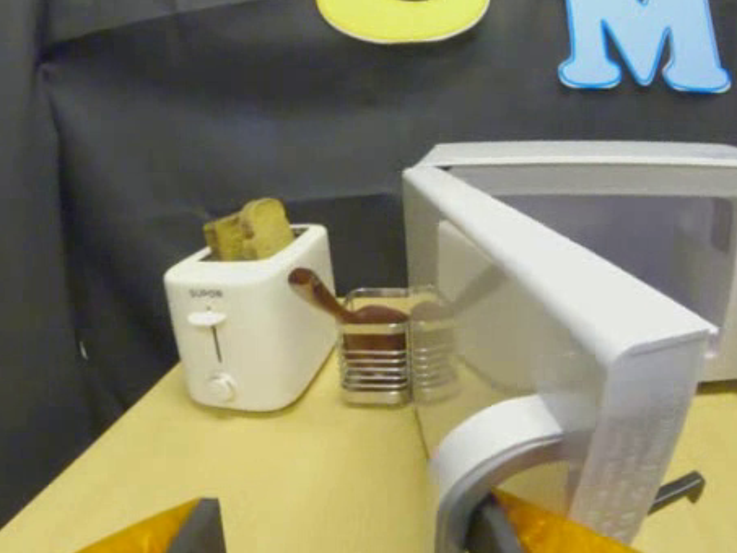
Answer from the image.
Q1. I'd like the distance from the camera to the point at (168, 452). Answer in a sentence.
A1. The camera is 0.466 meters from the point at (168, 452).

Q2. How far is the point at (251, 482) from where the picture was taken? Answer in a sentence.
A2. It's roughly 0.432 meters from the lens.

Q3. camera to the point at (591, 101) distance pls
Answer in a sentence.
A3. It's roughly 0.821 meters from the lens.

